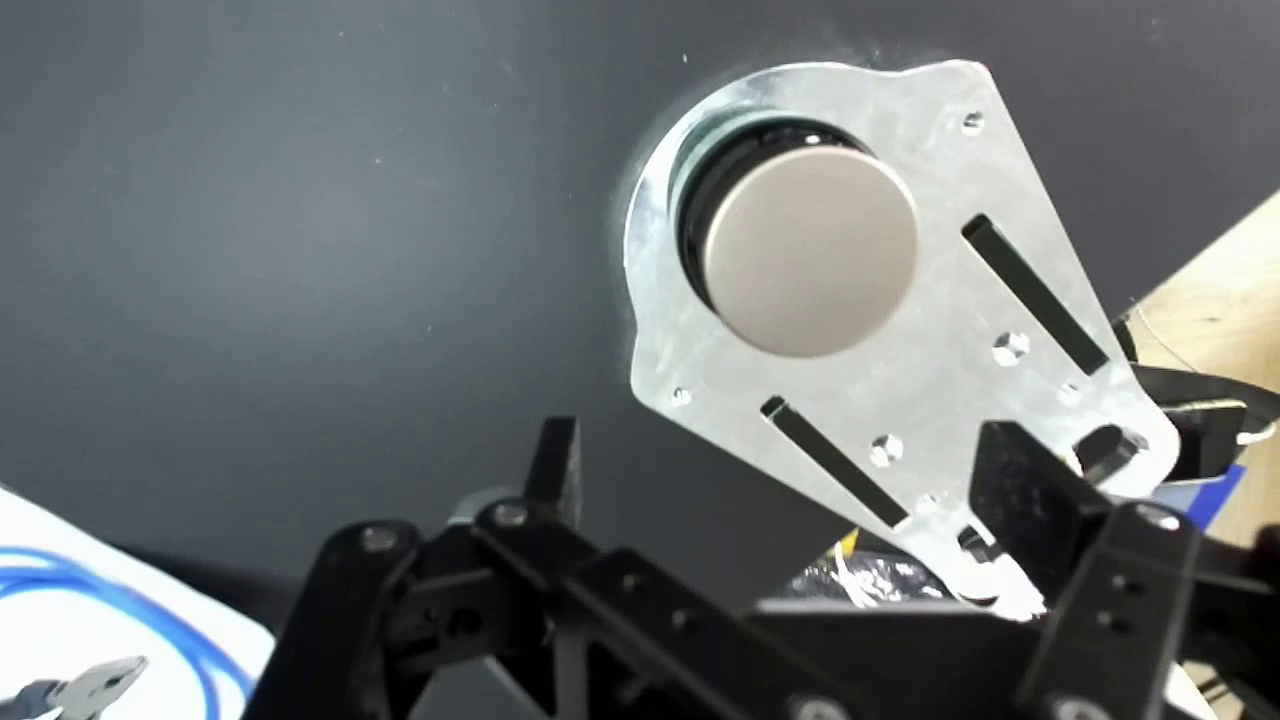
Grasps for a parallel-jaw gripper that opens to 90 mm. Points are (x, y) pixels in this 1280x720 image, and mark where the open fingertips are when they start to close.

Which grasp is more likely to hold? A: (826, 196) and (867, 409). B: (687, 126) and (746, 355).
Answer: B

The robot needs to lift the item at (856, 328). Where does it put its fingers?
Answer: [[673, 299], [916, 157]]

